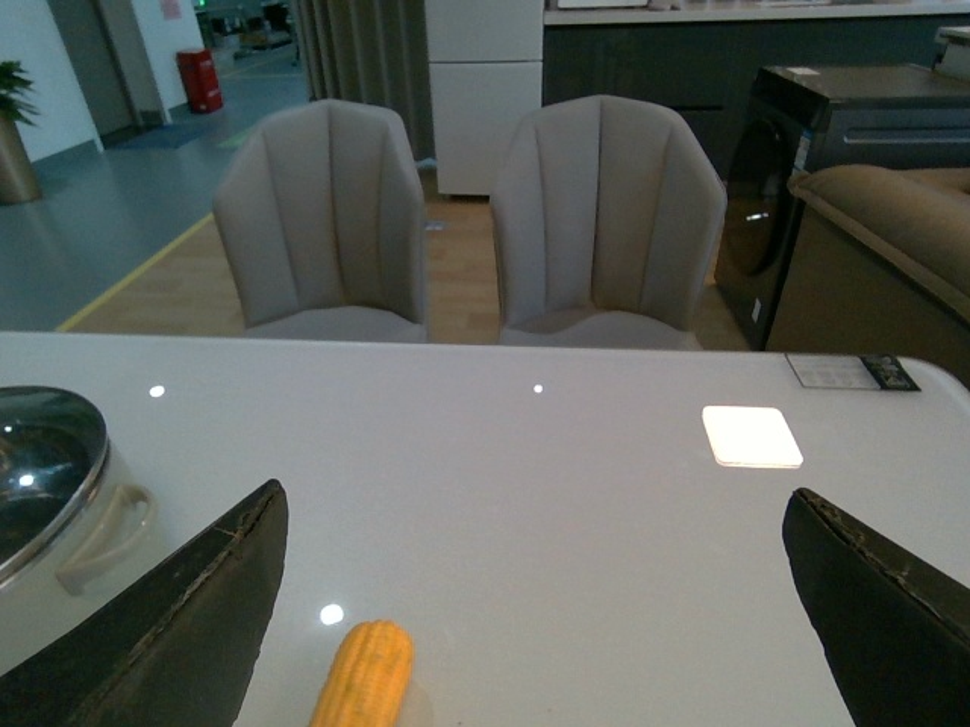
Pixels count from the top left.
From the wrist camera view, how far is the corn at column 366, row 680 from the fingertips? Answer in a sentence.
From the fingertips, the distance to the corn at column 366, row 680 comes to 330 millimetres.

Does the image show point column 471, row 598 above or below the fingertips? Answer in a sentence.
Point column 471, row 598 appears below the fingertips in the image.

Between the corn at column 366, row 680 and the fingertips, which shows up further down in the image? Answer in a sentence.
In the image, the corn at column 366, row 680 appears further down.

